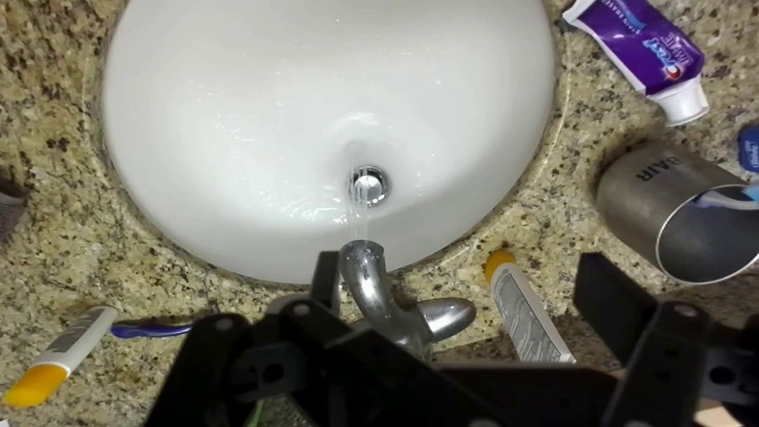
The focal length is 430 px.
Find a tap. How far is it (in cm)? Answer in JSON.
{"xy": [420, 324], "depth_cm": 42.6}
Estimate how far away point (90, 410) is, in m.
0.517
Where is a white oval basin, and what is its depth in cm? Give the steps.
Location: (257, 85)
Edges: (107, 141), (538, 141)
Size in the image = 538 - 107 = 431 px
Real size ≈ 39.8 cm
Distance = focal length * real size / size in the image = 430 * 39.8 / 431 = 39.7 cm
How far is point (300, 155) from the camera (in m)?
0.404
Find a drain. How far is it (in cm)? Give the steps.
Location: (370, 182)
Edges: (350, 179), (389, 192)
Size in the image = sqrt((389 - 350)^2 + (192 - 179)^2) = 41 px
Real size ≈ 4.0 cm
Distance = focal length * real size / size in the image = 430 * 4.0 / 41 = 42.0 cm
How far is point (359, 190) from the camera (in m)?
0.417
